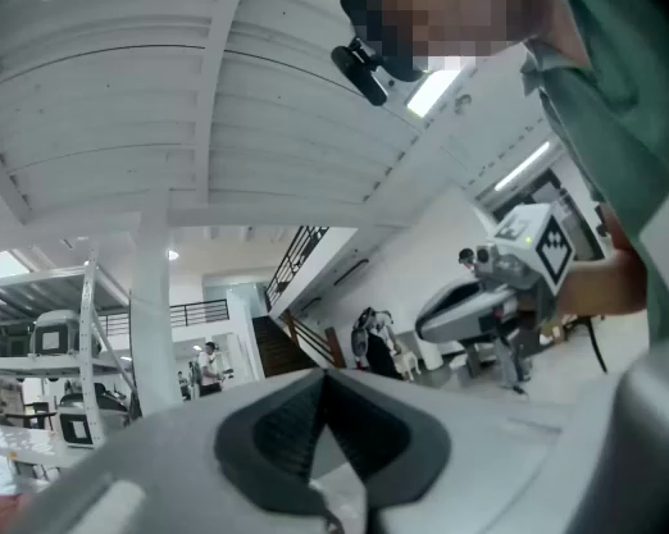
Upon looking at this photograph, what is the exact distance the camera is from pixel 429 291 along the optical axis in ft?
10.890

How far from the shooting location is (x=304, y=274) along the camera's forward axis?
4.237 metres

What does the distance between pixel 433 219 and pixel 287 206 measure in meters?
2.527

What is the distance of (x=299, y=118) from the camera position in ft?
4.459

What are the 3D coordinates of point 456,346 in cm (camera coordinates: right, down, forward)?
(221.6, 139.1, 304.9)

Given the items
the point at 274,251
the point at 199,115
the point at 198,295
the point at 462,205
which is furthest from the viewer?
the point at 274,251

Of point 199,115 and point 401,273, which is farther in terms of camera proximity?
point 401,273

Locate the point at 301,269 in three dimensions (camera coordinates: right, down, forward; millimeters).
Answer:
(-728, 55, 4285)

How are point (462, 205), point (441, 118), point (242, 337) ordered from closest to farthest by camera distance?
point (441, 118)
point (462, 205)
point (242, 337)

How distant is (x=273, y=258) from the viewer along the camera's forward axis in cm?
800.1

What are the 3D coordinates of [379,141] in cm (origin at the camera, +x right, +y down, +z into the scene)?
(49.5, -132.2, 184.9)

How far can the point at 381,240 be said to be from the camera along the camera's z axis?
4.002 metres

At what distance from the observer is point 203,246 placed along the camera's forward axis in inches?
257.20

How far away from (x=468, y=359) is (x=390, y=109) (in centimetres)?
330.9

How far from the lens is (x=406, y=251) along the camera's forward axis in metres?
3.648

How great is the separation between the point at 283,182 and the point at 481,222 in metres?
2.861

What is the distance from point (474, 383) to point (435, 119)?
3.329 metres

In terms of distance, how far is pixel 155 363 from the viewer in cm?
79.5

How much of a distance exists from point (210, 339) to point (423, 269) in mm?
6359

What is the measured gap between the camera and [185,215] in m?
1.426

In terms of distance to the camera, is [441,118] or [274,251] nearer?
[441,118]

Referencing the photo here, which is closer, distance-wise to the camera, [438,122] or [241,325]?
[438,122]

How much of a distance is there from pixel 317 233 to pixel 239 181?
270.6cm
